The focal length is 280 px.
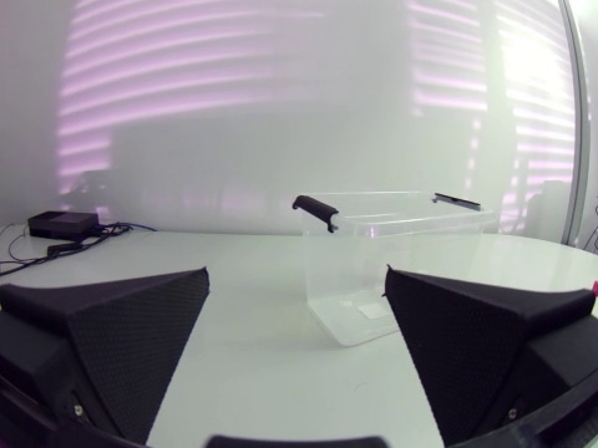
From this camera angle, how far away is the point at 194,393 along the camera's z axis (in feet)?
0.822

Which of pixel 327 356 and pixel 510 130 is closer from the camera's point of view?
pixel 327 356

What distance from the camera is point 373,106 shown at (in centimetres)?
74.9

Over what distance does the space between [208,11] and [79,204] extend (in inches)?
29.13

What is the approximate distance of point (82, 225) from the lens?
0.628m

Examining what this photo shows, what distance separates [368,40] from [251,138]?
18.19 inches

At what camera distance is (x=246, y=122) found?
0.728 m

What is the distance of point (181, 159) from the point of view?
73.7 cm

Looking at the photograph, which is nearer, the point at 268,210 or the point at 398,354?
the point at 398,354

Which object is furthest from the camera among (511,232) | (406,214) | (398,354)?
(511,232)

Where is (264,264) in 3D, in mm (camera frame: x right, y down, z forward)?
(-74, 88, 605)

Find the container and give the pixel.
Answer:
[345, 268]

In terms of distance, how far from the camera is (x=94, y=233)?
0.662 metres

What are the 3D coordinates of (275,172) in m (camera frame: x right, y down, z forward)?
(-0.064, -0.143, 0.773)

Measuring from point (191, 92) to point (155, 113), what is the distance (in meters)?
0.124

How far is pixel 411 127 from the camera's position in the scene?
2.544ft

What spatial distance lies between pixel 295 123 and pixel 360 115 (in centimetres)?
19.0

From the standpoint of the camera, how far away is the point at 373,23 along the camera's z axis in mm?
677
